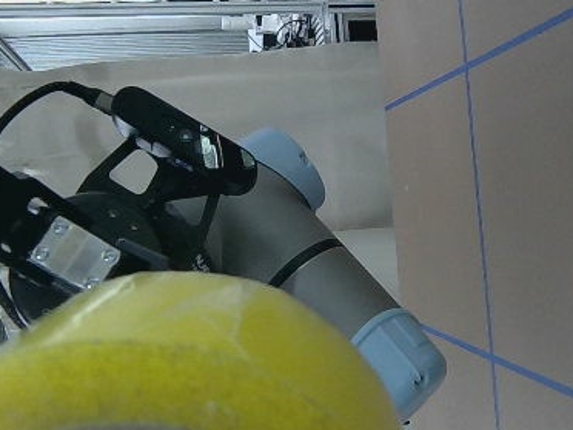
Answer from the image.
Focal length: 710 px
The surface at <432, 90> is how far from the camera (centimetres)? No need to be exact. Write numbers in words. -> One hundred ten centimetres
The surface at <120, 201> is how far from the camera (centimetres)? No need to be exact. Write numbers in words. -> Thirty-five centimetres
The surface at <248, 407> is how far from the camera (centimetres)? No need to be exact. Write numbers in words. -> Ten centimetres
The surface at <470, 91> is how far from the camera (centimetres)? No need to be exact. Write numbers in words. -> Ninety-six centimetres
